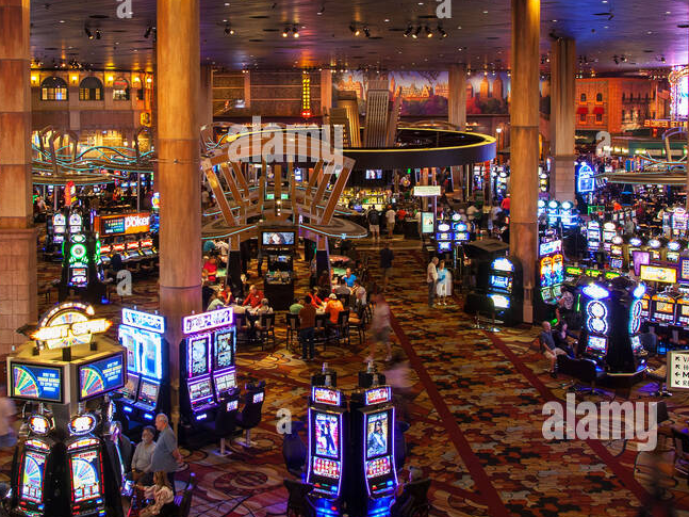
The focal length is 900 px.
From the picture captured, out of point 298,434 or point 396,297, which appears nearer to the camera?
point 298,434

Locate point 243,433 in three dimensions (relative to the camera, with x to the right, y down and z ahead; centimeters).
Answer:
(-149, 254, 1324)

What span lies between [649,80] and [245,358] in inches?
2292

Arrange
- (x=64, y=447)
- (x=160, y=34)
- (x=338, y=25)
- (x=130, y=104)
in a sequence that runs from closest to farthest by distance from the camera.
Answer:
(x=64, y=447)
(x=160, y=34)
(x=338, y=25)
(x=130, y=104)

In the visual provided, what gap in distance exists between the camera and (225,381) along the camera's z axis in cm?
1313

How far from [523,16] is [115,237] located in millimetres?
12245

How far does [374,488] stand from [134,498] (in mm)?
2606

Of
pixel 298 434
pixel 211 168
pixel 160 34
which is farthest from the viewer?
pixel 211 168

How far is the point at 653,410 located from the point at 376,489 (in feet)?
12.7

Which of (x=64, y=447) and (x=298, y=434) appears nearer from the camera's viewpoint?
(x=64, y=447)

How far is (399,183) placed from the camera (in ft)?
156

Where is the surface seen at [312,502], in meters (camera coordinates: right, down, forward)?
(-0.35, 2.57, 9.70)

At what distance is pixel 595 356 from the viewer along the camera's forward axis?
52.6 feet

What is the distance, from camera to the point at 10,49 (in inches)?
573

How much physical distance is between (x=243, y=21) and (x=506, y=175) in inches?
865

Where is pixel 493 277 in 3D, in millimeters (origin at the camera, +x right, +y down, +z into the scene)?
(3312, 407, 20424)

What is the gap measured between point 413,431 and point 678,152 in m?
35.2

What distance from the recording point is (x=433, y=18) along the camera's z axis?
26111 millimetres

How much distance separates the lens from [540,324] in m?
20.5

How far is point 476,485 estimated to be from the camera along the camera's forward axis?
37.0 ft

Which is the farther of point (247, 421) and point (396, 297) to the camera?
point (396, 297)

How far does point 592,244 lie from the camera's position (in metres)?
29.4

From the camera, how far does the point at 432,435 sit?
13079 mm
